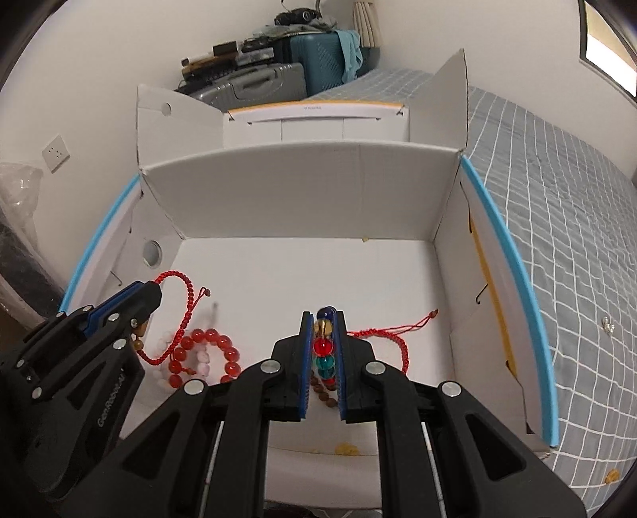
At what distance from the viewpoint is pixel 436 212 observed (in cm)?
23.6

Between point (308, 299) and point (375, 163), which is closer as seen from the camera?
point (375, 163)

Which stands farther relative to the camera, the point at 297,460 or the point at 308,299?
the point at 308,299

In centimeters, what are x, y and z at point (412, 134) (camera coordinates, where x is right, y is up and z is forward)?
(14.6, 21.0, 35.8)

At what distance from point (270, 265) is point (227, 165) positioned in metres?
0.117

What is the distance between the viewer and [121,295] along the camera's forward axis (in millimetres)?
113

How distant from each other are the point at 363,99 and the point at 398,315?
2.456 feet

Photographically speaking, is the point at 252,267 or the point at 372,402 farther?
the point at 252,267

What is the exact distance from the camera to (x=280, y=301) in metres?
0.240

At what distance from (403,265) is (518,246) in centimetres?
18.9

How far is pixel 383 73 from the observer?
0.861 metres

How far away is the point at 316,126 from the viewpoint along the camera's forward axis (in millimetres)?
389

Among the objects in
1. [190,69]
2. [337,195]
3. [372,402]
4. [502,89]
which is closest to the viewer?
[372,402]

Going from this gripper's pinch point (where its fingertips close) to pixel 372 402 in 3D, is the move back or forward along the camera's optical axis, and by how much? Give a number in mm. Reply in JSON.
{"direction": "back", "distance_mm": 65}

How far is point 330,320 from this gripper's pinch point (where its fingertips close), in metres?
0.010

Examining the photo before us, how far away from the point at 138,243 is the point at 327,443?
0.902ft

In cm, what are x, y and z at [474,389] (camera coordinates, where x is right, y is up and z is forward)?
(11.4, -9.9, 14.3)

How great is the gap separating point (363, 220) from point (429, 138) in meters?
0.150

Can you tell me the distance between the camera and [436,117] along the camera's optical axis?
0.788ft

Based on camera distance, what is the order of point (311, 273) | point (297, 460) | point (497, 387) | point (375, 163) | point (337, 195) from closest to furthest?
point (497, 387) < point (297, 460) < point (375, 163) < point (337, 195) < point (311, 273)

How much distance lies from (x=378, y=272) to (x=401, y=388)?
19.3 centimetres

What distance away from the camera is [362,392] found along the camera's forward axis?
6.8 centimetres

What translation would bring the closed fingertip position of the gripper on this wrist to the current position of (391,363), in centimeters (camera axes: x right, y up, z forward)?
(5.6, -5.4, 6.5)

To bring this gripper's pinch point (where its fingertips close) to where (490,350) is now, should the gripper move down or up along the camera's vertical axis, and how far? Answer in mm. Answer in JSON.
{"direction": "down", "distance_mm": 26}

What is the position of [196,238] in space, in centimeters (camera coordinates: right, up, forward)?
(-17.6, 2.8, 30.1)

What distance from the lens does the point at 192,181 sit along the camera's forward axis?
22.5cm

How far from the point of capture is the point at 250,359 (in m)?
0.204
